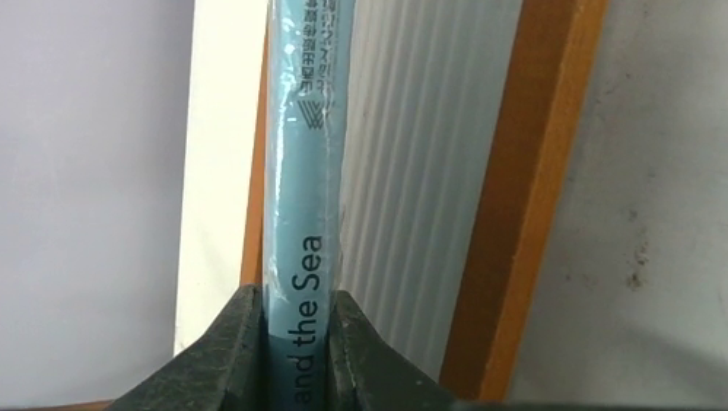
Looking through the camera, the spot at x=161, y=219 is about 58 cm away.
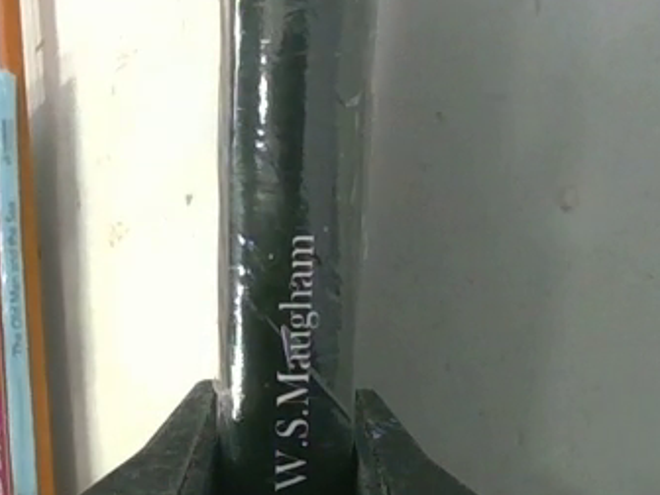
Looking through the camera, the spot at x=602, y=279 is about 19 cm away.
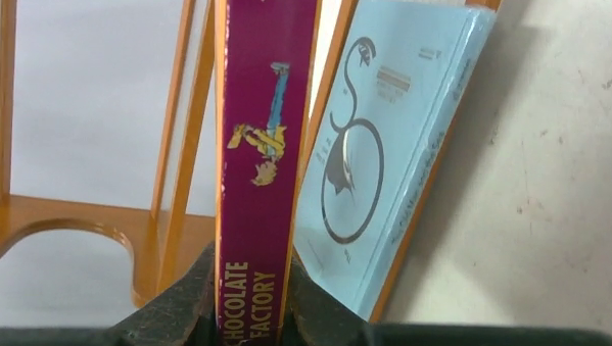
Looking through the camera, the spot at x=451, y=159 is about 29 cm away.
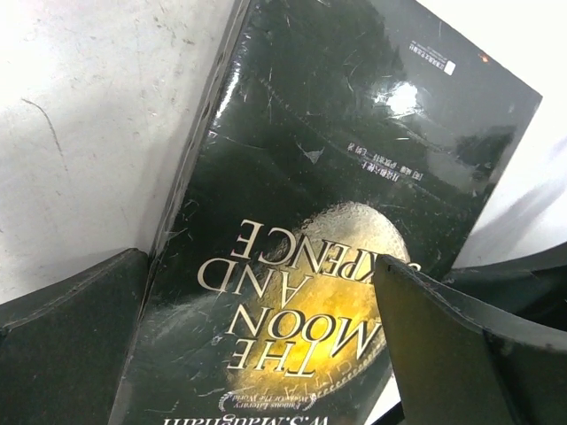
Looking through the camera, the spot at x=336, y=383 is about 20 cm away.
